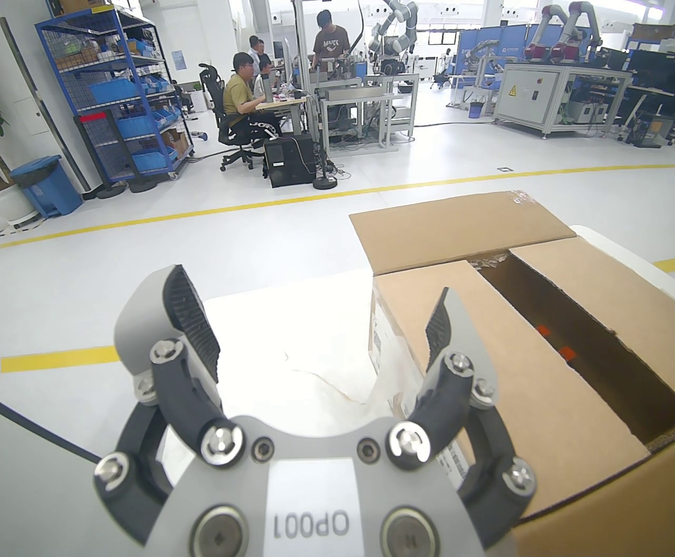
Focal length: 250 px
In this picture, how far from the camera is the box near (507, 379)? A rough figure will do. Answer: 0.2 m
Which of these is closer to the viewer: point (567, 186) or point (538, 76)? Answer: point (567, 186)
point (550, 121) further than 1.5 m from cam Answer: yes
Work out how far point (411, 178) is from the camera's viewpoint. A rough figure will do. Answer: 2.6 m
How far does the camera sit from point (219, 226)? A rough figure will do. Answer: 2.1 m
Tell me how far into the scene point (427, 67) sits, measured from the camera. A rough figure will do. Answer: 5.7 m
How far would I have to move to get from the box near (507, 379) to point (260, 243) in a straight line? A rough figure will do. Answer: 1.8 m
Q: distance between point (550, 121) and point (219, 226)? A rough figure will do. Answer: 4.4 m
